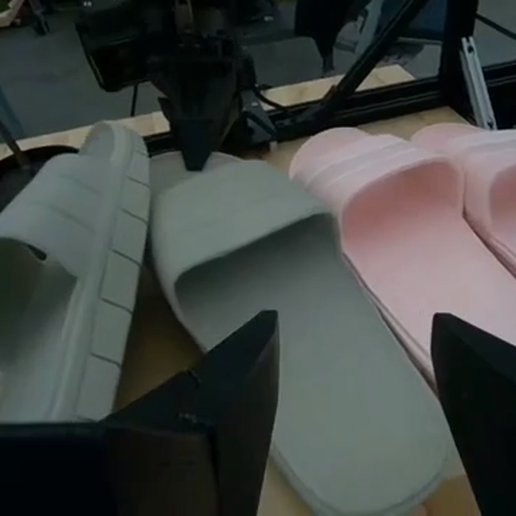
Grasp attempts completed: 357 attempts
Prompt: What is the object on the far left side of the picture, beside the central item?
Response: It is a pale grey slide sandal resting on its side.

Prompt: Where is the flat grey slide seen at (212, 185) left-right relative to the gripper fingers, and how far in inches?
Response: left 3.2 in

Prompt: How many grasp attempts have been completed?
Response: A total of 357 grasp attempts have been completed.

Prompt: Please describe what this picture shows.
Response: The picture shows grey and pink slide sandals lying on a wooden surface, with black gripper fingers in the foreground and dark robotic equipment behind them.

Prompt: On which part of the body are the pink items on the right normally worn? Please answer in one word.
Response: Feet

